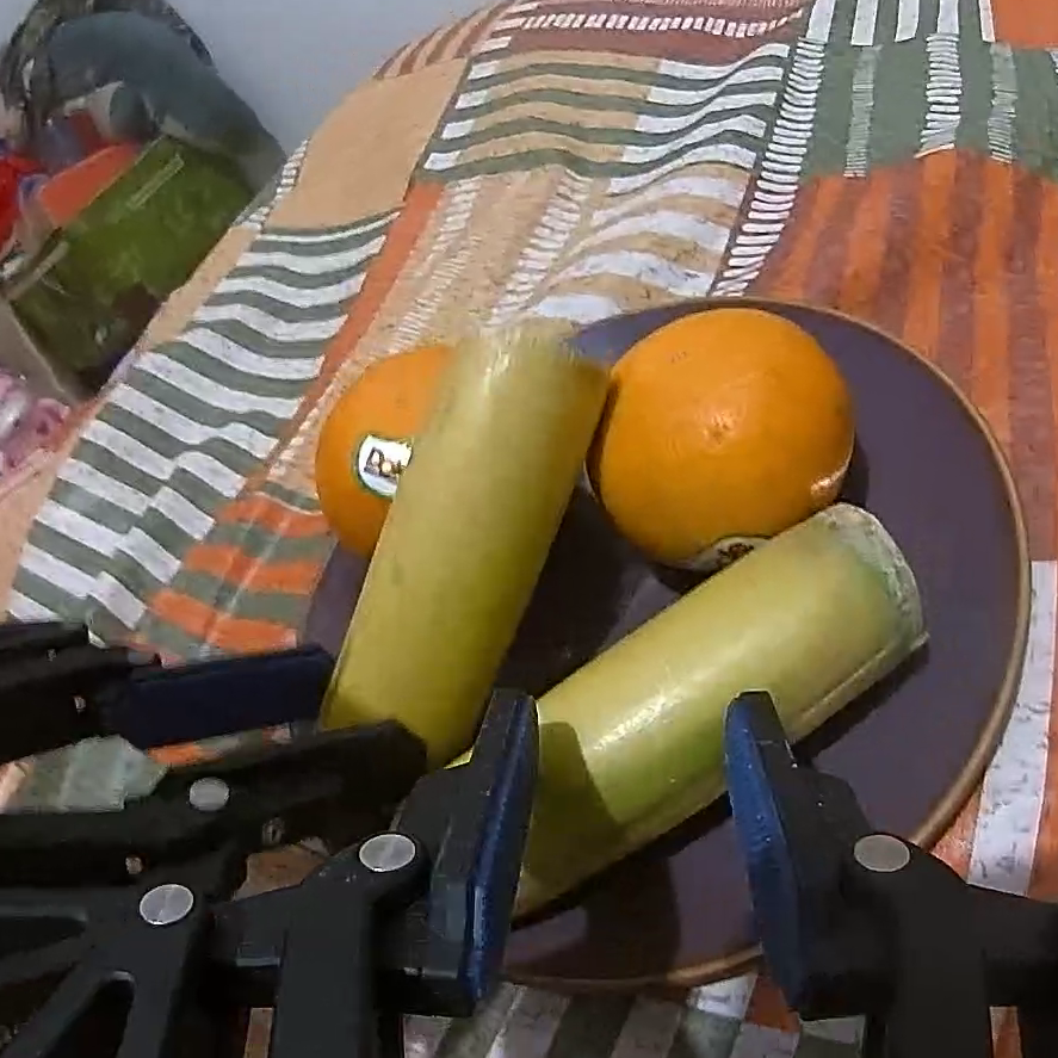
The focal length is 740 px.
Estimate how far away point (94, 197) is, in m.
1.029
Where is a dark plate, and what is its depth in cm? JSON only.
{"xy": [667, 916], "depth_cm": 13.0}
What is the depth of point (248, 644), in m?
0.232
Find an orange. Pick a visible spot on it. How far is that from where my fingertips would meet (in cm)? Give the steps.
Where the fingertips would meet: at (629, 740), depth: about 12.9 cm
Orange: at (727, 438), depth: about 15.0 cm
Ahead = object depth - fingertip depth = 15.0 - 12.9 = 2.1 cm
Right of the fingertips: about 2.0 cm
Down from the fingertips: about -5.7 cm
Total distance = sqrt(ahead^2 + right^2 + down^2) = sqrt(2.1^2 + 2.0^2 + (-5.7)^2) = 6.4 cm
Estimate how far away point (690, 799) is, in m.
0.129
